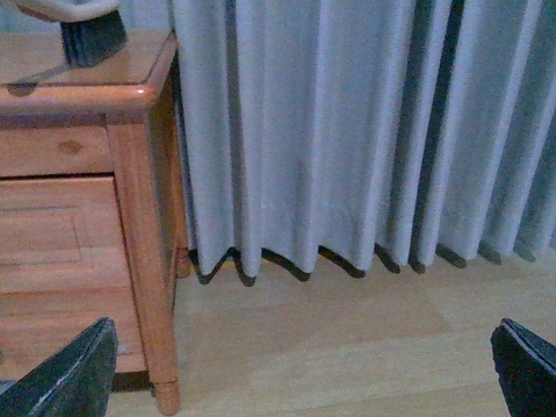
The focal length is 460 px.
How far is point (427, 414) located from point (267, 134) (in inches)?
21.68

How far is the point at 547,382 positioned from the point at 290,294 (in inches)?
36.30

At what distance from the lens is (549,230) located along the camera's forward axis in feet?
3.42

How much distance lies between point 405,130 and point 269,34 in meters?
0.30

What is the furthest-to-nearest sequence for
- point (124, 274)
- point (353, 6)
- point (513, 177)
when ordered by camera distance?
1. point (513, 177)
2. point (353, 6)
3. point (124, 274)

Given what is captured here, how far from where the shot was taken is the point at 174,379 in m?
0.66

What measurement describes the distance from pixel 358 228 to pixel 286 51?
38.0 cm

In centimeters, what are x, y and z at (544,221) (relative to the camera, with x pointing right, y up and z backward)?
(58.8, -2.9, -103.1)

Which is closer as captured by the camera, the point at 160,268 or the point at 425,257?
the point at 160,268

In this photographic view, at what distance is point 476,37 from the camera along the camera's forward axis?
0.80 m

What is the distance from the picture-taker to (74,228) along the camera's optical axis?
514 mm

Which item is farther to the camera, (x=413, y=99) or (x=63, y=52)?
(x=413, y=99)

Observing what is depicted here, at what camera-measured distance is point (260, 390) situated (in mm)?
761

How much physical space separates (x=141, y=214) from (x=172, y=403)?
338 millimetres

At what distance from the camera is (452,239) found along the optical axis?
1013mm

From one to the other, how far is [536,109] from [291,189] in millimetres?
484

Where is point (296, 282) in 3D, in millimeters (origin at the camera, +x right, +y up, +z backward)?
(41, -166, -1024)

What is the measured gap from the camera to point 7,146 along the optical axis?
46.5cm

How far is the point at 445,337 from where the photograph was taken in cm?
88.5

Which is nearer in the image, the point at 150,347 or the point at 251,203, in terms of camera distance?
the point at 150,347

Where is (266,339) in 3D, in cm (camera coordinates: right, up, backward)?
(-2.2, -25.1, -87.1)

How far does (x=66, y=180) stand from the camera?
49.3 cm

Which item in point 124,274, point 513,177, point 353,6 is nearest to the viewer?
point 124,274
